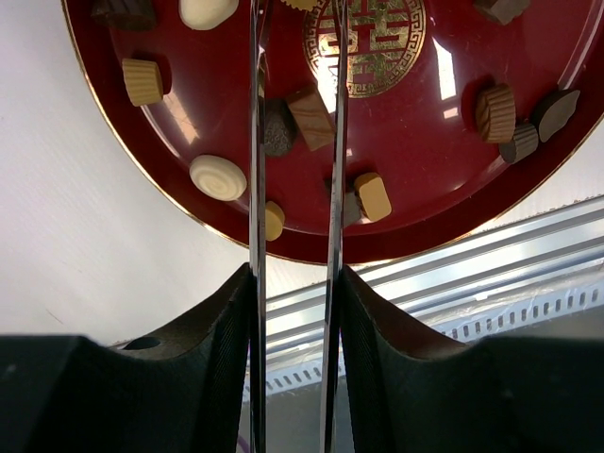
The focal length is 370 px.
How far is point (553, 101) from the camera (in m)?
0.223
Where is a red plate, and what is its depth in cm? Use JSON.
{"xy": [425, 56], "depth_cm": 21.5}
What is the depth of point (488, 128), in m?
0.222
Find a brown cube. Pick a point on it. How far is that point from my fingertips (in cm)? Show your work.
Where the fingertips would meet: at (294, 273), depth ≈ 14.9 cm
Brown cube: at (307, 108), depth ≈ 21.5 cm
Ahead = object depth - fingertip depth = 21.5 - 14.9 = 6.6 cm
Right of the fingertips ≈ 0.6 cm
Down from the fingertips ≈ -8.8 cm
Total distance = sqrt(ahead^2 + right^2 + down^2) = sqrt(6.6^2 + 0.6^2 + (-8.8)^2) = 11.0 cm
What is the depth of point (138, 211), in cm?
26.8
